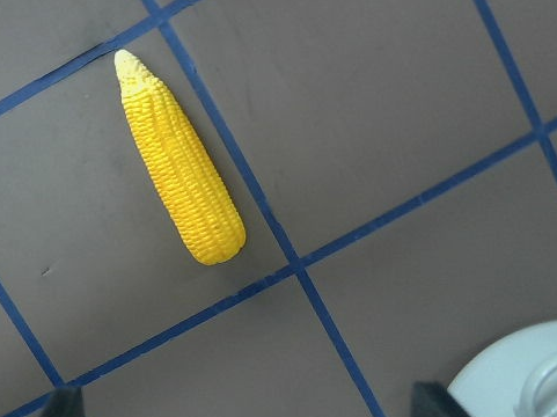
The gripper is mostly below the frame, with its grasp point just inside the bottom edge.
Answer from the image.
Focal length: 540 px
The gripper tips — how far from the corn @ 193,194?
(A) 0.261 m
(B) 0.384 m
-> A
